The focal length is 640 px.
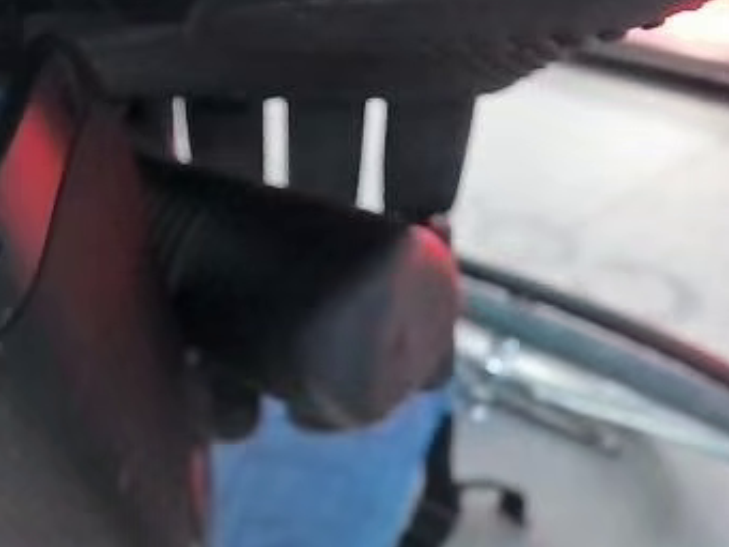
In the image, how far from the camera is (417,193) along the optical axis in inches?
4.72

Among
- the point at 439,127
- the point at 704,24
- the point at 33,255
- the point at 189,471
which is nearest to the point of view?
the point at 33,255

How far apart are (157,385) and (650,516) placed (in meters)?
0.77

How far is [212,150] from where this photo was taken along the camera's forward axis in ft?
0.37

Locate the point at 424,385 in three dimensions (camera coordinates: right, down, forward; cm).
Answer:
(0.8, 1.6, 9.7)

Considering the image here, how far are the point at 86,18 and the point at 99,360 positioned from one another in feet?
0.11

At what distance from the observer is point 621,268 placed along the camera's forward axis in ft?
2.69

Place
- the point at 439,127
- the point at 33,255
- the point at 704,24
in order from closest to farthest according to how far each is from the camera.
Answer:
the point at 33,255, the point at 439,127, the point at 704,24

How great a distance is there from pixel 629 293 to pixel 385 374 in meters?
0.78

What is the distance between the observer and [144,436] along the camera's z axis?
0.07 meters

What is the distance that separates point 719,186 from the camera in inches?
31.27

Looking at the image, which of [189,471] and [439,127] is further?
[439,127]

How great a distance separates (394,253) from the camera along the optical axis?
3.30 inches

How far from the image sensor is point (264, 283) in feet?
0.26

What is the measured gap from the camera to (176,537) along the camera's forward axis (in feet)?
0.25

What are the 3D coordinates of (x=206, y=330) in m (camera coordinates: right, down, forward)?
(-0.021, 0.007, 0.083)

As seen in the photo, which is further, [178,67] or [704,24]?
[704,24]

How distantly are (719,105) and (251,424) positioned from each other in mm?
856

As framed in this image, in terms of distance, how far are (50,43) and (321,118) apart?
0.186 feet

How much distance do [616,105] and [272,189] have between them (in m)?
0.88

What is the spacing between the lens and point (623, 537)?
2.420 ft

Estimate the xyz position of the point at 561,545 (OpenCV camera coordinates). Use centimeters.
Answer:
(21.2, 30.2, 76.2)

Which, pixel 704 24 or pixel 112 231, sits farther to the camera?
pixel 704 24
